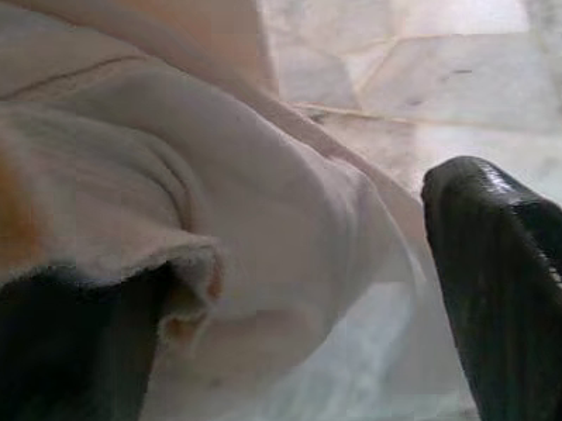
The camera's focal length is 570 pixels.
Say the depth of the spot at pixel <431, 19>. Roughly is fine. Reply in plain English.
It's 803 mm away.

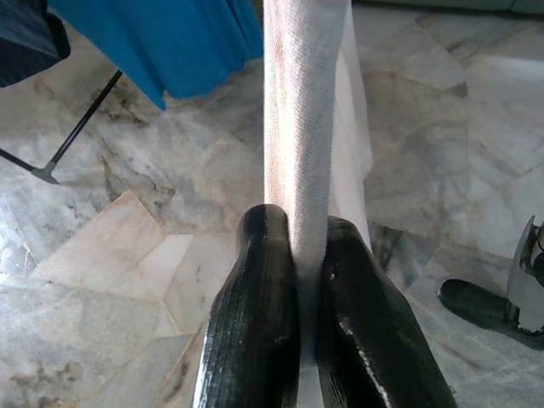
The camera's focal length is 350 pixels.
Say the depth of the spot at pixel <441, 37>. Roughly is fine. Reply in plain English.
It's 1002 mm away.

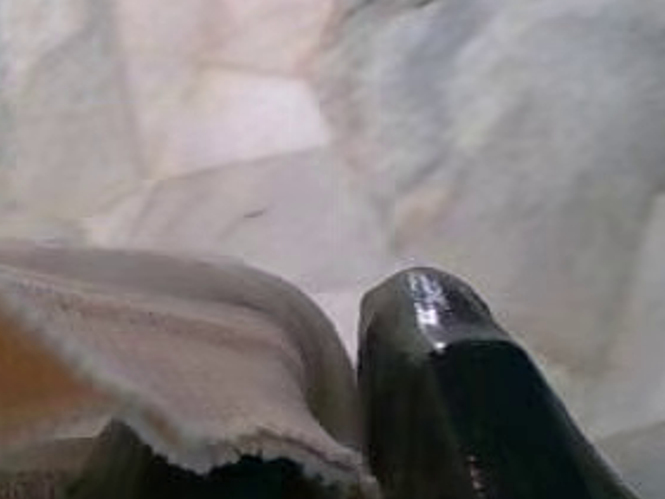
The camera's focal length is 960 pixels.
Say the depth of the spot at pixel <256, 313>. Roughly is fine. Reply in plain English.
It's 94 mm away.

